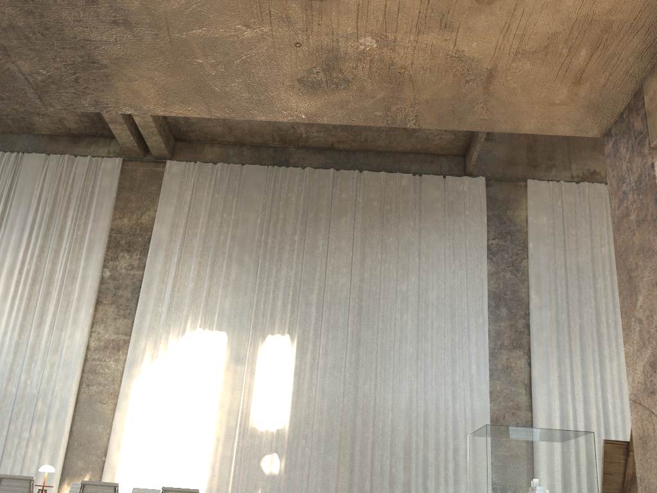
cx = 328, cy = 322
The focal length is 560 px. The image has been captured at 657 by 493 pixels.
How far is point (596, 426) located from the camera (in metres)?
11.5

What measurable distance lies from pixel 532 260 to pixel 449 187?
2.57 m

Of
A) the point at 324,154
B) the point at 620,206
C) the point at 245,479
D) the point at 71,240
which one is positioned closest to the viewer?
the point at 620,206

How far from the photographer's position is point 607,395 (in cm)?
1161

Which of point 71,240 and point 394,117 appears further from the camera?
point 71,240

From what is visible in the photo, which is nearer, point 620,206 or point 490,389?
point 620,206

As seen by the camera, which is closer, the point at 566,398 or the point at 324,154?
the point at 566,398

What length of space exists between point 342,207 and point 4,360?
26.9 ft

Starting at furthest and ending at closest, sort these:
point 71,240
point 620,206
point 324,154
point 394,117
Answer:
point 324,154 → point 71,240 → point 394,117 → point 620,206

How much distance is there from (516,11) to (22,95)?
375 cm

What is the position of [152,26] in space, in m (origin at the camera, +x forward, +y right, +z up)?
(3.75, -1.17, 1.97)

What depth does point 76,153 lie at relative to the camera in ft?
45.9

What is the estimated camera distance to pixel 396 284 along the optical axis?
41.3 ft

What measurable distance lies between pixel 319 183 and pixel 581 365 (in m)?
7.15

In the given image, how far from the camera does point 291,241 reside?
510 inches

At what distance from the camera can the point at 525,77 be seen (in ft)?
12.9

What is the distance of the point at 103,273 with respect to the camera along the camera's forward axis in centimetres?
1294

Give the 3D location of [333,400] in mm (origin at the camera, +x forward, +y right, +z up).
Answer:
(11732, 100, -1624)

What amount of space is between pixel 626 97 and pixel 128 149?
12.1 metres

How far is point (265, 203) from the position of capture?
13.3m

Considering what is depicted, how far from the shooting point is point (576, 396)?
38.2ft

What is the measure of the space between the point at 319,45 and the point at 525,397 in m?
9.71

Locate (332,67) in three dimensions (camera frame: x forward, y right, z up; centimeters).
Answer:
(398, 2, 180)
